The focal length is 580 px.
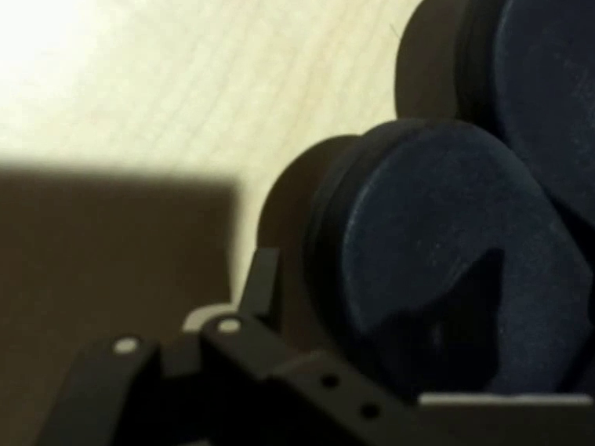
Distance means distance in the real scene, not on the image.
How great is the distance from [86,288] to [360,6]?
0.130m

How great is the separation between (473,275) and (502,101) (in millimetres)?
58

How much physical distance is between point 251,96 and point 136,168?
43 millimetres

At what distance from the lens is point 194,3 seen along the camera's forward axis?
17.0 centimetres

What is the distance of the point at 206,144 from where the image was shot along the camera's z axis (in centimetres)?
18.1

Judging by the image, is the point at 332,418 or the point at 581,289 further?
the point at 581,289

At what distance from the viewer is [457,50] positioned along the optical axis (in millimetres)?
196

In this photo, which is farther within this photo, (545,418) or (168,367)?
(168,367)

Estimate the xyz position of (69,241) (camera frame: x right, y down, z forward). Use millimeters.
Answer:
(-64, 5, 166)

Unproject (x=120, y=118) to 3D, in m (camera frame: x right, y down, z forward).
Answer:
(-0.050, -0.030, 0.166)

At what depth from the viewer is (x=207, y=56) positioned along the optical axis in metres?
0.175

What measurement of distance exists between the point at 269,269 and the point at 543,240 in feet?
0.347

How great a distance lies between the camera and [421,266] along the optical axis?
0.169 m

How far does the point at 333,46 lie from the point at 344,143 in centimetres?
3.4

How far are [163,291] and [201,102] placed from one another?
0.199 feet

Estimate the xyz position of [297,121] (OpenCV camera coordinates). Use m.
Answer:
(0.000, -0.035, 0.196)

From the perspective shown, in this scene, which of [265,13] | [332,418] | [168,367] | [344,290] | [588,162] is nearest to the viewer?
[332,418]

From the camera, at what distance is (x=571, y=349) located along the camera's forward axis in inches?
8.29

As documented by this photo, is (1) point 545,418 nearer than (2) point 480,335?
Yes

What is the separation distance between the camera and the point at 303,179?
202 mm

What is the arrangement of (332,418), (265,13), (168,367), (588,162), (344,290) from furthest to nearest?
1. (588,162)
2. (265,13)
3. (344,290)
4. (168,367)
5. (332,418)

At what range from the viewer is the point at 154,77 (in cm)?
16.8

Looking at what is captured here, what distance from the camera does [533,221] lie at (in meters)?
0.191
